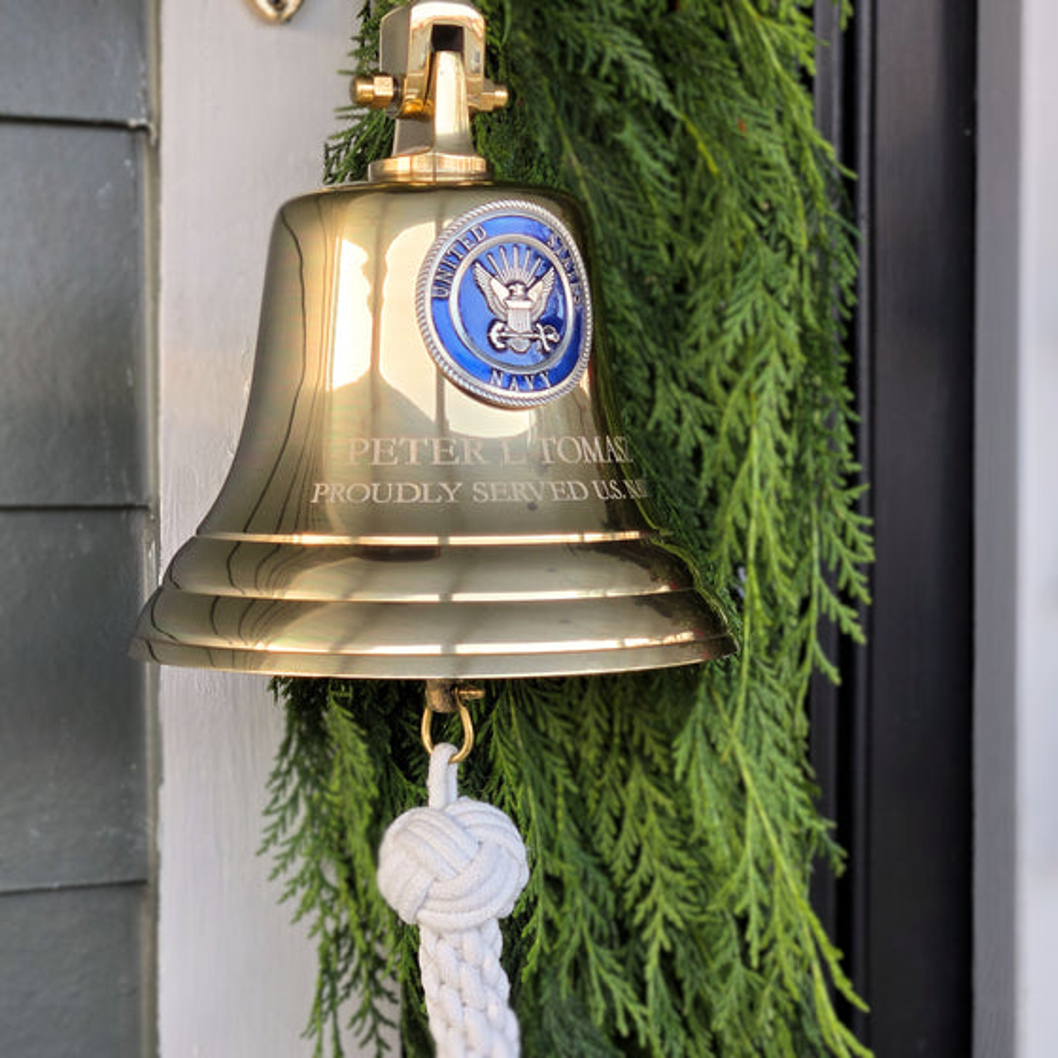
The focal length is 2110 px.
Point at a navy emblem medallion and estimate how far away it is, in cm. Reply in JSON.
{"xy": [507, 305], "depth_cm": 61.3}
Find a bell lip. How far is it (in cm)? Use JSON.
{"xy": [429, 665], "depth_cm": 58.2}
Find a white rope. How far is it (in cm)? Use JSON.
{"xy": [458, 909], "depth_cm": 60.6}
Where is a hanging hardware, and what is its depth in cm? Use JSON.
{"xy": [450, 703], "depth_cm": 66.4}
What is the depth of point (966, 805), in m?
0.868
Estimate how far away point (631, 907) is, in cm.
79.7
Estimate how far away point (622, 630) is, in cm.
60.1
